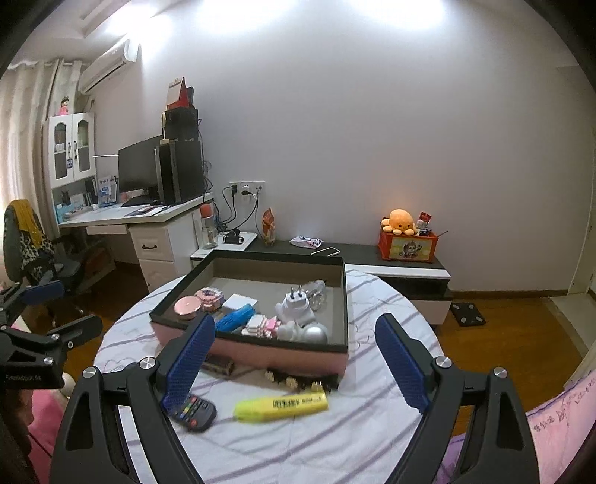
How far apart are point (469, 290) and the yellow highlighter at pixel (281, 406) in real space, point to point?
181.7 centimeters
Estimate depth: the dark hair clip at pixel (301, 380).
24.3 centimeters
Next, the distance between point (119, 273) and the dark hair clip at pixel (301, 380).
239.2 centimeters
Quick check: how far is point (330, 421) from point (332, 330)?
14.9 centimeters
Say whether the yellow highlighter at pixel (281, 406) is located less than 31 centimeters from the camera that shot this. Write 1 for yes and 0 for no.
1
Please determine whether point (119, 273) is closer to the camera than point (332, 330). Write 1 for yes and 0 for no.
0
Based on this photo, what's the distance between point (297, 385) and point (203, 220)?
115.2 centimeters
